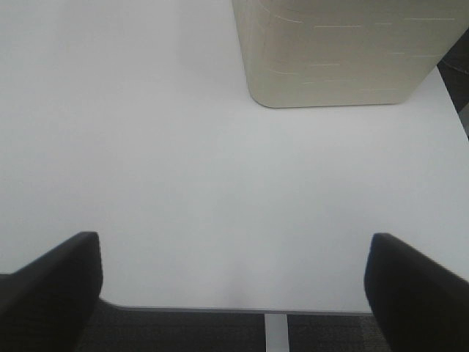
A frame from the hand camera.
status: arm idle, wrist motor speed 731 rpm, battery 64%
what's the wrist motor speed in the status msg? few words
731 rpm

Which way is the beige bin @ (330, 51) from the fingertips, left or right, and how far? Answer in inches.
4.1 in right.

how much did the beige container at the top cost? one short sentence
I can't tell its price from the photo.

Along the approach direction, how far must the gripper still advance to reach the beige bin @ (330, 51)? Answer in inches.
11.3 in.

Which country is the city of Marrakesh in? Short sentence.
Marrakesh is in Morocco.

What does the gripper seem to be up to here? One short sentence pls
It seems to be hovering open over the table near a container, with nothing in its grasp.

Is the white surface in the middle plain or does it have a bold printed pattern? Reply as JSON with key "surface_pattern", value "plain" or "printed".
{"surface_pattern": "plain"}

